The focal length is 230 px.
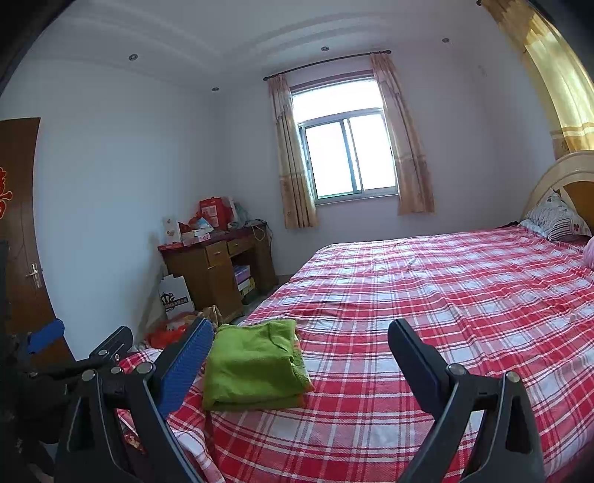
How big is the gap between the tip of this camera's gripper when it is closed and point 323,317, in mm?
528

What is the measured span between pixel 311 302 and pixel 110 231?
1.69 m

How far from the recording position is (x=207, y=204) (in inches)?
90.50

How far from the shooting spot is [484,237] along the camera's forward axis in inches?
43.63

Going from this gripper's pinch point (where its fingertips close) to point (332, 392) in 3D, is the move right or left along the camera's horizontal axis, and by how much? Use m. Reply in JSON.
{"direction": "right", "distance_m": 0.060}

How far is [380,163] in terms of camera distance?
7.357ft

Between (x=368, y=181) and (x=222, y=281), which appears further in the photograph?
(x=368, y=181)

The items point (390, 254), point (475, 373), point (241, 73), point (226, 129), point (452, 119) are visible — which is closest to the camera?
point (475, 373)

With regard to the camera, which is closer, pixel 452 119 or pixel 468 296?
pixel 468 296

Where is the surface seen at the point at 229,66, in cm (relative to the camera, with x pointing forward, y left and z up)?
(193.5, 81.4, 225.2)

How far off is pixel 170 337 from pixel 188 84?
2.83m

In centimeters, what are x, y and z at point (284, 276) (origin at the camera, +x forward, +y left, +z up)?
(279.3, 16.9, -25.1)

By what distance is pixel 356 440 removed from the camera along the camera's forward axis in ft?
0.81

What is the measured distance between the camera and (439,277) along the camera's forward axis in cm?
73.3

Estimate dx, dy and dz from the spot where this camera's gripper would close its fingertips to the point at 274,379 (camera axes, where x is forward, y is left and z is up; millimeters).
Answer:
(251, 45, -191)

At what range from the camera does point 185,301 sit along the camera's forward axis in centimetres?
182.2

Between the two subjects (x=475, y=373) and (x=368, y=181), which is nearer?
(x=475, y=373)

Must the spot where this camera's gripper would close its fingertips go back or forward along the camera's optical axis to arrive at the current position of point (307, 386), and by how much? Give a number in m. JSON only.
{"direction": "forward", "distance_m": 0.233}

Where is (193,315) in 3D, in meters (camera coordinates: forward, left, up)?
(1.699, 0.856, -0.485)

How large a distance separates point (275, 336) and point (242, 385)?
6.35 inches

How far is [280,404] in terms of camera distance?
1.127 ft

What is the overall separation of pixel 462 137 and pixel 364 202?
55.01 inches

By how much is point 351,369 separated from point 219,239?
1.70m

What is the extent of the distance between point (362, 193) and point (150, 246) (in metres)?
2.19

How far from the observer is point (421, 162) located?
1.93 meters

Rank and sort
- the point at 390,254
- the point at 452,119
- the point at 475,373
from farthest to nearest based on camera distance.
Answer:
1. the point at 452,119
2. the point at 390,254
3. the point at 475,373

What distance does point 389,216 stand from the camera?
88.98 inches
